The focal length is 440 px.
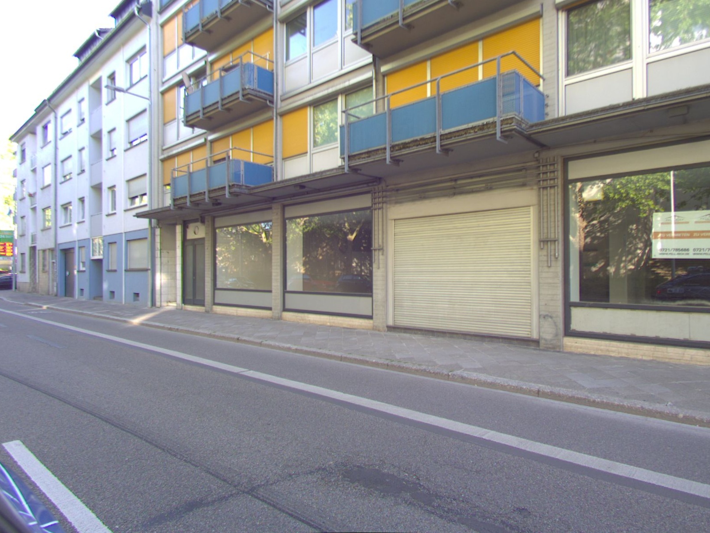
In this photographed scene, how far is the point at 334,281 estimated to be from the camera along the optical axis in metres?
20.3

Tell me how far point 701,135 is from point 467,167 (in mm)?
3782

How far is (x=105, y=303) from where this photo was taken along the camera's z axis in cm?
2302

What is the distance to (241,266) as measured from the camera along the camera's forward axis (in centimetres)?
1674

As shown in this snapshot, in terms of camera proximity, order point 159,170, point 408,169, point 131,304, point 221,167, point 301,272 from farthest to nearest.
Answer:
point 131,304 → point 159,170 → point 301,272 → point 221,167 → point 408,169

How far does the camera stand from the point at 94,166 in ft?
81.8

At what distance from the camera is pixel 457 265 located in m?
9.24

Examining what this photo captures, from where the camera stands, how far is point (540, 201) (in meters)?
8.06

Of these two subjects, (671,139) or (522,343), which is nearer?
(671,139)

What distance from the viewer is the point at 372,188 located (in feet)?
35.3

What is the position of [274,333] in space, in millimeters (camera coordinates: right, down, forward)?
(-1961, 1583, 10885)

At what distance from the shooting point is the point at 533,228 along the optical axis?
8148mm

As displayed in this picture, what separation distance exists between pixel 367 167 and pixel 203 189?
639cm

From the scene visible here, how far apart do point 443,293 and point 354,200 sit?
340cm

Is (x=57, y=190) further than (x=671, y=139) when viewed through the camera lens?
Yes

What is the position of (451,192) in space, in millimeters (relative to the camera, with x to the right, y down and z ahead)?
(2010, -1513, 9199)

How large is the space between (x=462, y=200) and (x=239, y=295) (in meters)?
8.56

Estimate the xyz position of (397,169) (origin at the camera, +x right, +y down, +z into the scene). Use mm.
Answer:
(944, -2049, 9652)

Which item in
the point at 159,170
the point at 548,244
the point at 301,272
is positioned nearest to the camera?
the point at 548,244

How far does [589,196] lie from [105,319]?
53.2 feet

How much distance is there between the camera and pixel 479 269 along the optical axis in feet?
29.2

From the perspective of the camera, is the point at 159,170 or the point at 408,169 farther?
the point at 159,170

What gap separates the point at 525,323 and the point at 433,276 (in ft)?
7.13
